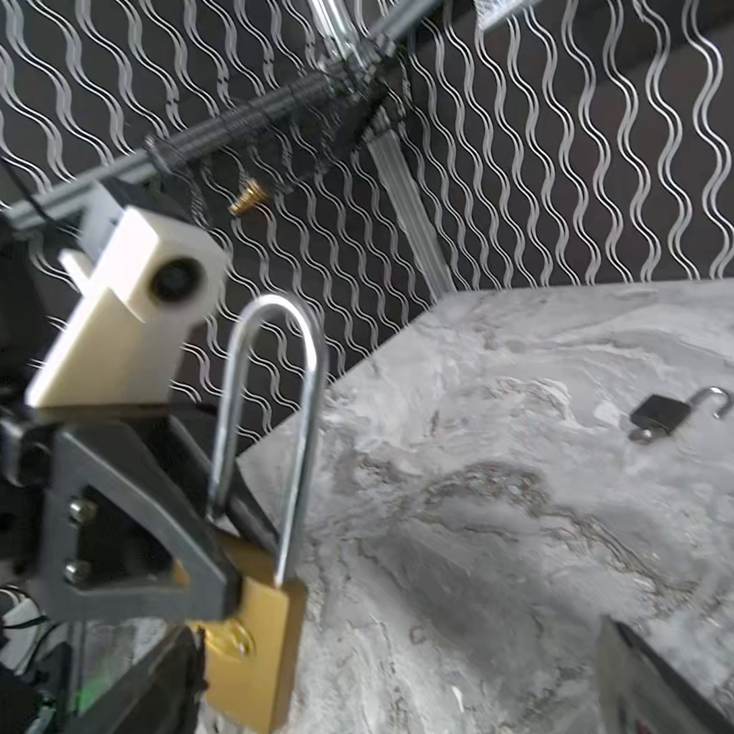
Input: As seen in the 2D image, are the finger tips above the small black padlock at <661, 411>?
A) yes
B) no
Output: B
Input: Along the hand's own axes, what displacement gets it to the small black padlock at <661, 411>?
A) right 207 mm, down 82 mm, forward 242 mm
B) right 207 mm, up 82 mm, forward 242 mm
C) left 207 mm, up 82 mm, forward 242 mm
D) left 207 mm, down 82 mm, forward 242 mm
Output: A
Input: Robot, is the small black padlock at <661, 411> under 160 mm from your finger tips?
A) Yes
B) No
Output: B
